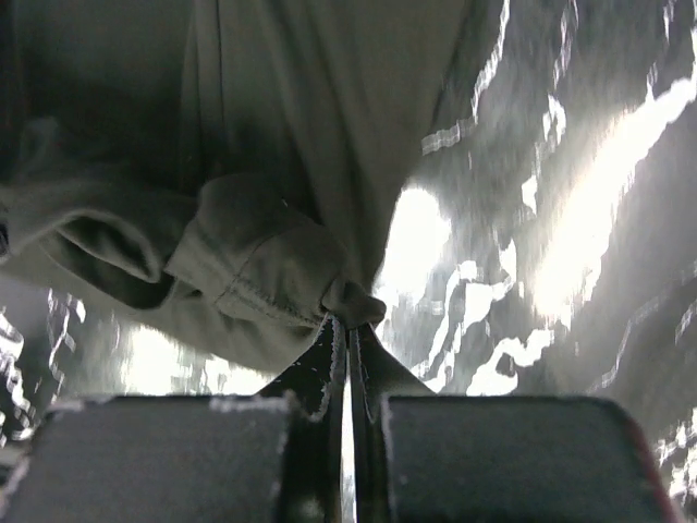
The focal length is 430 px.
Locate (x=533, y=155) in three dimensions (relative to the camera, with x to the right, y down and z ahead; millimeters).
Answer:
(78, -48, 183)

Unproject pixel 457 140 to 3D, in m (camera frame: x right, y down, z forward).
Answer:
(0.045, -0.055, 0.184)

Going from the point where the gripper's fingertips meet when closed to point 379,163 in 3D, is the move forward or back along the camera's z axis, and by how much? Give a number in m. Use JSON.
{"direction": "forward", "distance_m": 0.042}

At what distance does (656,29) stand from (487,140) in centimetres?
6.8

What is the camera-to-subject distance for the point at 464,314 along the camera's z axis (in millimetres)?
229

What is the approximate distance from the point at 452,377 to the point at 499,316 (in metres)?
0.05

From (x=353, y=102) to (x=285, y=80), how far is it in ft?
0.10

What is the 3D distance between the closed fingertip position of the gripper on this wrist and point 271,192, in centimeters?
7.0

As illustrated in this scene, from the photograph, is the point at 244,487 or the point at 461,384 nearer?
the point at 244,487

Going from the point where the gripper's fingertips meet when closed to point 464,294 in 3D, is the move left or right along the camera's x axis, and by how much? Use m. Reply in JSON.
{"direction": "right", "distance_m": 0.060}

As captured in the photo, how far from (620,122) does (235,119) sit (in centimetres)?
16.2

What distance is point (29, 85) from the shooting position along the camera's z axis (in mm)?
197

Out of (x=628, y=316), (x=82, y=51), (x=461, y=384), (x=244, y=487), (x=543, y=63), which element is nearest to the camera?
(x=244, y=487)

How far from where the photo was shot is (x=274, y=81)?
17.9cm

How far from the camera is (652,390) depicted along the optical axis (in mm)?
236

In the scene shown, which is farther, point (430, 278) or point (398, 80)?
point (430, 278)

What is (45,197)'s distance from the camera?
0.581ft

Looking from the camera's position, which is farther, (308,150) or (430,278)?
(430,278)

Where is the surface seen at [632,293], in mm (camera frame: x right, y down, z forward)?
(138, 14, 209)

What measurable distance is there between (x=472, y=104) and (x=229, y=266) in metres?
0.12

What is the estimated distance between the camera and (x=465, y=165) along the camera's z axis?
18.9cm

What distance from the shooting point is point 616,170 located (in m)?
0.18

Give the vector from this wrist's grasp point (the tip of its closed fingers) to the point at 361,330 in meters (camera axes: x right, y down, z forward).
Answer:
(0.004, -0.001, -0.027)

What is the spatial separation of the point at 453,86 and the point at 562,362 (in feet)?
0.53

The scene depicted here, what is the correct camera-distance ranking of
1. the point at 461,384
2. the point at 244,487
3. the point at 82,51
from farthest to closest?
the point at 461,384
the point at 82,51
the point at 244,487

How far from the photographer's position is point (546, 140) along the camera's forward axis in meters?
0.18

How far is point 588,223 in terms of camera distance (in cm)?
19.4
